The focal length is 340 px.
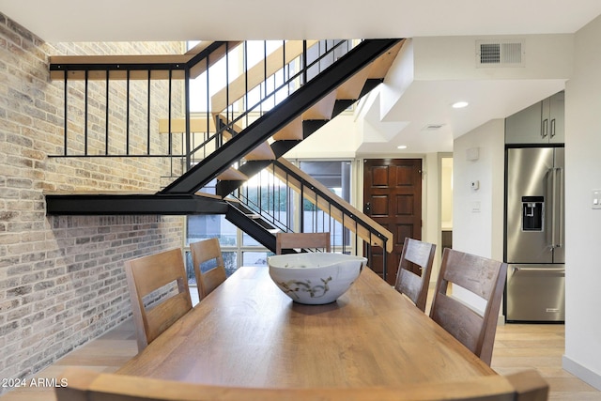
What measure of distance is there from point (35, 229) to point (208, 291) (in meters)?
1.46

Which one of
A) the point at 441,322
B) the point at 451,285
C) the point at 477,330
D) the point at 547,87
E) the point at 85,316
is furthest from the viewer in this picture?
the point at 451,285

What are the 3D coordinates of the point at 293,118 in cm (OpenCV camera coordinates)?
(-5, -57, 236)

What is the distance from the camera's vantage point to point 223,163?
2305 mm

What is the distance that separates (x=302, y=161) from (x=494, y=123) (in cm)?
277

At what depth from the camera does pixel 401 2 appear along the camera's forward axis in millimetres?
1916

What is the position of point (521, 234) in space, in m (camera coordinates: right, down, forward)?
(2.16, 0.33, 3.32)

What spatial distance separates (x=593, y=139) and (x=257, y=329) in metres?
2.43

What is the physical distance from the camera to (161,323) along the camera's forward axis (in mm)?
1180

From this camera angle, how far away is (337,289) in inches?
48.9

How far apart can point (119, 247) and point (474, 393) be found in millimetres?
3653

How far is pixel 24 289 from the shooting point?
2.23 meters

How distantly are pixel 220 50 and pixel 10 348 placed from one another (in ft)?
7.81

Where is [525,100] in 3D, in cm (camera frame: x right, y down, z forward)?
(177, -79, 267)

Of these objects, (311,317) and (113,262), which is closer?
(311,317)

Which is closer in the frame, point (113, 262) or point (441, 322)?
point (441, 322)

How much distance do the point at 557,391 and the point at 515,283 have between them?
136cm

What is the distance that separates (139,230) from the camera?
3.76 m

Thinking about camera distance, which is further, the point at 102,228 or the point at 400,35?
the point at 102,228

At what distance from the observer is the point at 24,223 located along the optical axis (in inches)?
87.5

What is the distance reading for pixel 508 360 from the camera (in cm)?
262

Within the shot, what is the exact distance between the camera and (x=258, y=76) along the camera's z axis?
3178 mm

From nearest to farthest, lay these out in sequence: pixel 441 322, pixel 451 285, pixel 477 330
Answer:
pixel 477 330 < pixel 441 322 < pixel 451 285
